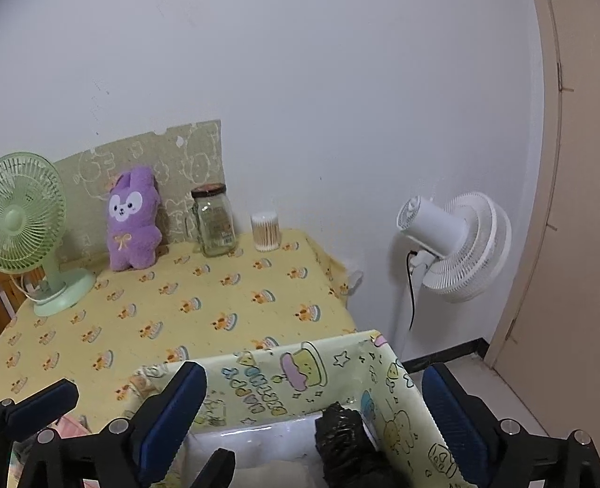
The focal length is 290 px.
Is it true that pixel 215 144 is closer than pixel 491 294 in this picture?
Yes

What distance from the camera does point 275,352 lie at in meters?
0.199

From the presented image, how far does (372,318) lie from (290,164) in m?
0.558

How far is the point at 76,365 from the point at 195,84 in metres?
0.591

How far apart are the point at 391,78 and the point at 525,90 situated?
0.566 m

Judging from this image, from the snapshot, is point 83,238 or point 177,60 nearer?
point 177,60

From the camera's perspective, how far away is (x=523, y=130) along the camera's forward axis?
2.426 feet

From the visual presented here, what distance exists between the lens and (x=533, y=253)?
32.77 inches

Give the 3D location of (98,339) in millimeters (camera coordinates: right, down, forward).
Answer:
(-317, 133, 352)

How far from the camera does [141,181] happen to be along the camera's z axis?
1.840 ft

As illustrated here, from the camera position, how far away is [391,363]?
7.20 inches

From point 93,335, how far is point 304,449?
1.221ft

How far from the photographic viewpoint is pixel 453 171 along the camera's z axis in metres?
0.757

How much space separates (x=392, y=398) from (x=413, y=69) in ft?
2.511

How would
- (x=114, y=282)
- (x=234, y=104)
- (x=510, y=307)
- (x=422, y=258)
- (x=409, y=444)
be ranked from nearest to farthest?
(x=409, y=444)
(x=114, y=282)
(x=234, y=104)
(x=422, y=258)
(x=510, y=307)

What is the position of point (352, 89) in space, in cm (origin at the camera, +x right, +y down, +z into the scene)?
(12.0, -38.0, 62.6)

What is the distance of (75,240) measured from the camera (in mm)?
605

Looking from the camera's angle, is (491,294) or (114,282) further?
(491,294)

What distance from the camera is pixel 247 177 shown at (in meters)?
0.663

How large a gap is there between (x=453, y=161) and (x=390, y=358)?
756 mm

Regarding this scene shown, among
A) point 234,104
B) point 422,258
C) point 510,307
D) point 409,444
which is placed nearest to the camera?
point 409,444

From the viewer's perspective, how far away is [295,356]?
0.661 ft

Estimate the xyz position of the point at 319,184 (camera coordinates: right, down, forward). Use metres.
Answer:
(0.048, -0.147, 0.705)
